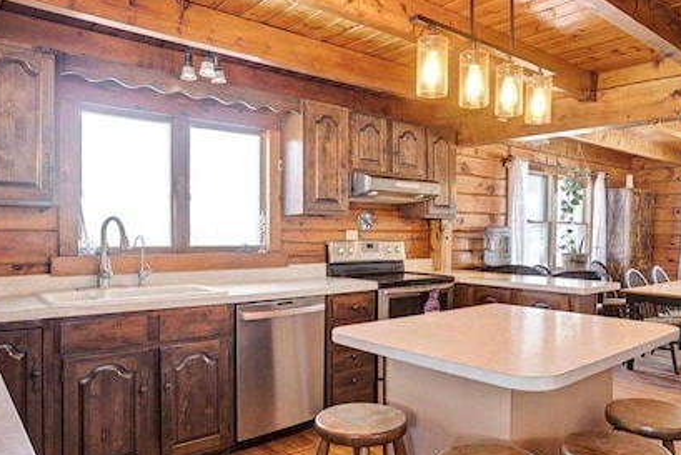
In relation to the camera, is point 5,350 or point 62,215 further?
point 62,215

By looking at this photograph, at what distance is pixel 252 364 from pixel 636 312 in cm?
391

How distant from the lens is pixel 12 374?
2.50 m

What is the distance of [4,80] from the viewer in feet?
9.26

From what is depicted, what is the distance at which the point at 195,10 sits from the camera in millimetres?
2923

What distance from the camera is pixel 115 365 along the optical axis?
274cm

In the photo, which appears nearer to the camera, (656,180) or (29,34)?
(29,34)

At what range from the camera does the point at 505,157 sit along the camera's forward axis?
5.63 metres

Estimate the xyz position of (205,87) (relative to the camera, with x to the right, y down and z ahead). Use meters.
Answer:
(-0.80, -0.85, 3.47)

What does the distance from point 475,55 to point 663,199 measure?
6718 mm

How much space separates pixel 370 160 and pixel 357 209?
508mm

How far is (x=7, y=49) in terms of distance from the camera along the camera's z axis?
2824mm

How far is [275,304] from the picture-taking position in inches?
127

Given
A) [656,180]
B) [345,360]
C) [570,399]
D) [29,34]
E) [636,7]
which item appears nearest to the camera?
[570,399]

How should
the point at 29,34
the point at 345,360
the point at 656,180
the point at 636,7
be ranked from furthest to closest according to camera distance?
1. the point at 656,180
2. the point at 345,360
3. the point at 29,34
4. the point at 636,7

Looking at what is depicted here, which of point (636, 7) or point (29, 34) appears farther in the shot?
point (29, 34)

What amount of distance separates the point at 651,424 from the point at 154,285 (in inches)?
110

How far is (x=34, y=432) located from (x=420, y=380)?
70.7 inches

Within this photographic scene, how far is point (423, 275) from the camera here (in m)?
4.24

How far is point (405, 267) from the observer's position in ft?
15.5

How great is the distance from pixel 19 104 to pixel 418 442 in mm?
2471

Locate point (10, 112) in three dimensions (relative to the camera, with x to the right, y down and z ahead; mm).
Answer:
(-1561, -542, 2831)

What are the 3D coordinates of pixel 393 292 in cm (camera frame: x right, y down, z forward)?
(39, 46, 377)
